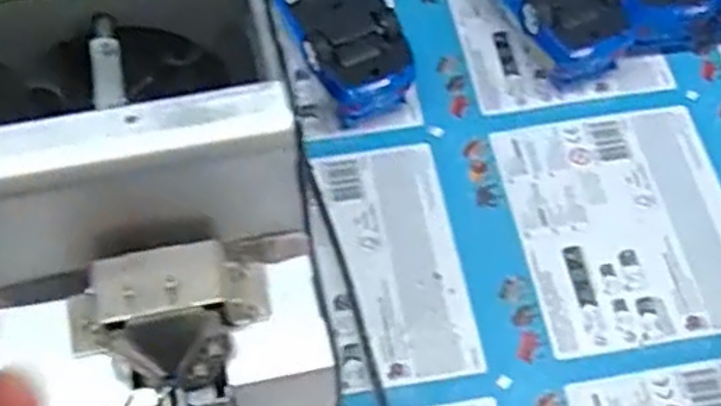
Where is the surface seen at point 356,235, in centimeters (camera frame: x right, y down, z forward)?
(-0.2, 1.7, 44.1)

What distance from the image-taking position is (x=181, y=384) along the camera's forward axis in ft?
1.033

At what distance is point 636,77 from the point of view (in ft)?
1.615

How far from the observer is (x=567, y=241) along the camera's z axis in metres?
0.436

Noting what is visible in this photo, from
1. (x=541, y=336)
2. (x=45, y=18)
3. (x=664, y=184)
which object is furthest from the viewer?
(x=664, y=184)

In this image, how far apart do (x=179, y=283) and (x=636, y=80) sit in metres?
0.297

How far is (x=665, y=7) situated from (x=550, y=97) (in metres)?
0.076

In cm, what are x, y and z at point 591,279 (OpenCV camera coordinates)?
(11.1, 3.7, 42.4)

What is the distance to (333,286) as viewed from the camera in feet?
1.390

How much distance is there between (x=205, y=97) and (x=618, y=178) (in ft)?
0.798

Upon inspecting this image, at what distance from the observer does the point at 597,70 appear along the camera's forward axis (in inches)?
19.18

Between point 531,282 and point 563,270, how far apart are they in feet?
0.056

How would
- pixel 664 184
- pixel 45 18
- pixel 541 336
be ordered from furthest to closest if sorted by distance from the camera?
pixel 664 184, pixel 541 336, pixel 45 18

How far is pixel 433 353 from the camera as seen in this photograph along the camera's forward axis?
404 millimetres

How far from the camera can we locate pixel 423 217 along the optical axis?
17.58 inches

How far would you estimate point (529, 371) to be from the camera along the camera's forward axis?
1.307 feet

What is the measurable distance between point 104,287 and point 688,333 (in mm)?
264

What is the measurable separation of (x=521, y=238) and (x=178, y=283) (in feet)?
0.636

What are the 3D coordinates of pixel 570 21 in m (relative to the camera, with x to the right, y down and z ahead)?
(0.109, -0.093, 0.469)

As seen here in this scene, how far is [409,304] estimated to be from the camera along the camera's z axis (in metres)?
0.419

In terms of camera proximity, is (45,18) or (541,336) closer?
(45,18)

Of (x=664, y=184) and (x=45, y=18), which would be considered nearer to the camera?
(x=45, y=18)
